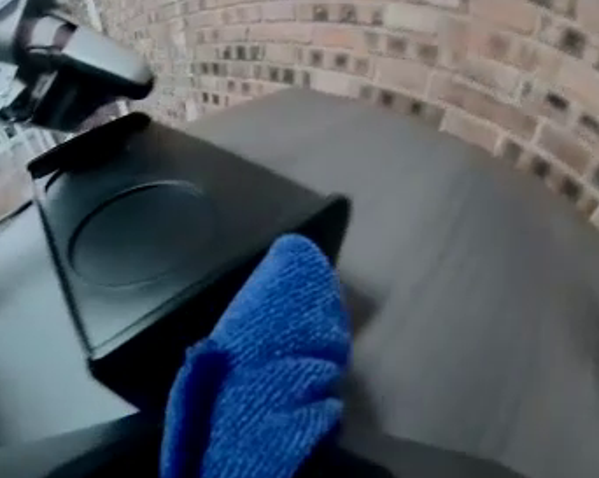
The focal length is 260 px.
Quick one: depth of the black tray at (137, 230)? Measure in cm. About 11.9 centimeters.
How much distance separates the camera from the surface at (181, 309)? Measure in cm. About 8.2 centimeters.
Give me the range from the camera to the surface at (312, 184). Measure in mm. About 302 millimeters.
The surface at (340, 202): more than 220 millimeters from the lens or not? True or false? False.
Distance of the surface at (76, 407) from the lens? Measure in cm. About 10.2 centimeters.
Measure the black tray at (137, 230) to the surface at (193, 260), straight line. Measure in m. About 0.041 meters.
